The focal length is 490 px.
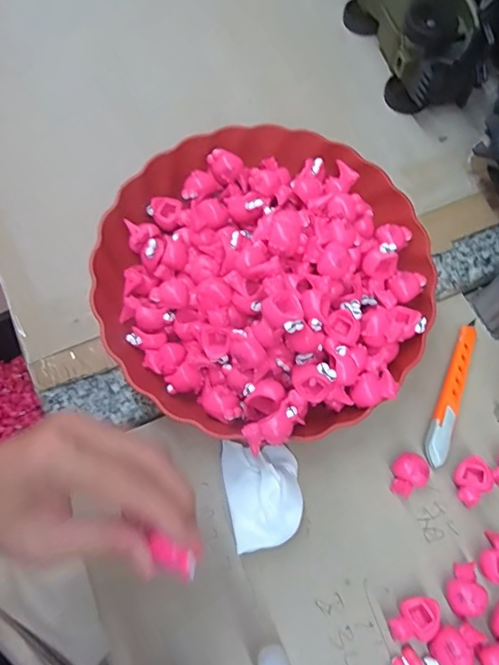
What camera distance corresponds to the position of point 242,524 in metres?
0.327

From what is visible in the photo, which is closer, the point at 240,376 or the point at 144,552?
the point at 144,552

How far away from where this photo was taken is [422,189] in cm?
43.9

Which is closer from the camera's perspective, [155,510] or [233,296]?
[155,510]

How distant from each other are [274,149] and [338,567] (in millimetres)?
327

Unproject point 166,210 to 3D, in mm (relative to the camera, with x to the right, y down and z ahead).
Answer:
(-65, -96, 399)

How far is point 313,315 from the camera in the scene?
32.9cm

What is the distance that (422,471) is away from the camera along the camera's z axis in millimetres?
337

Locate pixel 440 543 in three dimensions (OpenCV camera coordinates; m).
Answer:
(0.138, 0.152, 0.333)

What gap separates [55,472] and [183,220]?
0.765 ft

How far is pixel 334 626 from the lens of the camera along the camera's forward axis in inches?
12.39

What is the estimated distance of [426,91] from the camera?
435 millimetres

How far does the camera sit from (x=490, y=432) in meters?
0.363

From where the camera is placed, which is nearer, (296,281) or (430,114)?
(296,281)

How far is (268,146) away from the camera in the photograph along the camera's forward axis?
1.331 feet

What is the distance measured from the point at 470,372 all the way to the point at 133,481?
286 mm

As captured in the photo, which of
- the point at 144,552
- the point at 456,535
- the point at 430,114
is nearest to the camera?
the point at 144,552

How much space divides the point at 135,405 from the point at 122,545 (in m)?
0.159

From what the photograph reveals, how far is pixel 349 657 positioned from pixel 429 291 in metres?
0.259

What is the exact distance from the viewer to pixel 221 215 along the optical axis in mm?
380

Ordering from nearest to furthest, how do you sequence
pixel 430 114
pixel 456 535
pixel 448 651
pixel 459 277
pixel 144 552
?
pixel 144 552 < pixel 448 651 < pixel 456 535 < pixel 459 277 < pixel 430 114

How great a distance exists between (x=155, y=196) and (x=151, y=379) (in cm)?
14.7

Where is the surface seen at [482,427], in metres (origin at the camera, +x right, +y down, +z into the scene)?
(0.183, 0.074, 0.365)
